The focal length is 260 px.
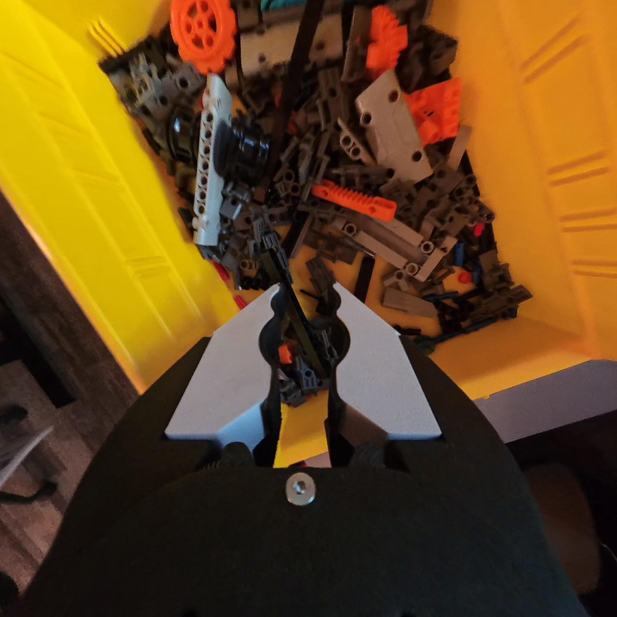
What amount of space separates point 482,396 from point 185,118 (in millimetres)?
237

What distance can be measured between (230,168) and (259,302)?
0.09 m

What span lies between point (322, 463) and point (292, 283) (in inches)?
6.47

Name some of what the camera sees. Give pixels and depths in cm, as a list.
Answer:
- thin black strip [293,307]: 17.8 cm
- yellow bin [100,187]: 12.3 cm
- black wheel [247,147]: 14.4 cm

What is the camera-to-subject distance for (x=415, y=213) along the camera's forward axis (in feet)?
0.54

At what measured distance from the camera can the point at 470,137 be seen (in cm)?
15.5

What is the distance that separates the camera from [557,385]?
201mm

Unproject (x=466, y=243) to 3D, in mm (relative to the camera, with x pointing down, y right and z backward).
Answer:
(-44, 106, -175)

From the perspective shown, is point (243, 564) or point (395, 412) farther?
point (395, 412)

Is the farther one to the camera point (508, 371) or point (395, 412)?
point (508, 371)

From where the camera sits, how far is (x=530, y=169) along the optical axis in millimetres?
130

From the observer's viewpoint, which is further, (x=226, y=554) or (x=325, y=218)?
(x=325, y=218)

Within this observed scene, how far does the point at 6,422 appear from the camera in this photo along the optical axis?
41.21 inches

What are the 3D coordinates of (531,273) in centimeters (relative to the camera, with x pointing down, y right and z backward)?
(-2.1, 13.5, -15.7)

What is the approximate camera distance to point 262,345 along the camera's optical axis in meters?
0.09

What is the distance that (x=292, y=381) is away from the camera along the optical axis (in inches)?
7.53

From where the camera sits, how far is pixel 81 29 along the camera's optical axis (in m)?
0.14

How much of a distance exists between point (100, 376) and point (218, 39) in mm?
1271
